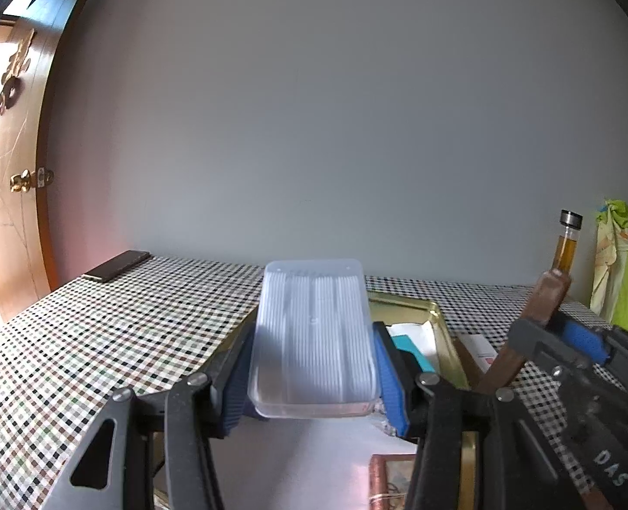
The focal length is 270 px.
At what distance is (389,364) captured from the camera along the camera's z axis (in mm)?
88

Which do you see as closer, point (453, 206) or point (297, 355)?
point (297, 355)

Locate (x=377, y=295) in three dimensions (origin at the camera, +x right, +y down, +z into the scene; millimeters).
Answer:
(79, 50, 321)

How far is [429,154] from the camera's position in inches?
18.12

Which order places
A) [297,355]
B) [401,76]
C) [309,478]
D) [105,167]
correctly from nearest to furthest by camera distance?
[297,355] → [309,478] → [401,76] → [105,167]

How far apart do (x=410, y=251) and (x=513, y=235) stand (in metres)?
0.272

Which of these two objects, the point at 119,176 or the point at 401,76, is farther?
the point at 119,176

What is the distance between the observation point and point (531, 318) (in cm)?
10.1

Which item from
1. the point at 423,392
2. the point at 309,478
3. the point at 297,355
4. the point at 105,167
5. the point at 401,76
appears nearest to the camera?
the point at 423,392

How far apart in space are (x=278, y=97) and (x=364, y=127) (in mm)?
177

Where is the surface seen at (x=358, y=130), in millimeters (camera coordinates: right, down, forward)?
(83, -237, 459)

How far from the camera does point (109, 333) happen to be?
0.245 m

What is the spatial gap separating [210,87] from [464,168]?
0.553 meters

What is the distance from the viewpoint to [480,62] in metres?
0.383

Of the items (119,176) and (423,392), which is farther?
(119,176)

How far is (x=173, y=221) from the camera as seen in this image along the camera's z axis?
529 mm

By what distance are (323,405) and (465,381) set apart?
0.467 feet

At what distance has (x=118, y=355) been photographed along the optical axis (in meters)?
0.215

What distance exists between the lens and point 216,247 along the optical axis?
1.768 feet

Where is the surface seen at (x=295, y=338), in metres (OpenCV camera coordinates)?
(-0.008, 0.036, 0.109)

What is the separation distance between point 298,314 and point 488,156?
0.556 metres

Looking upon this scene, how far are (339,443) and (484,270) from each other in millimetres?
525

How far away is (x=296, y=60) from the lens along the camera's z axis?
423mm
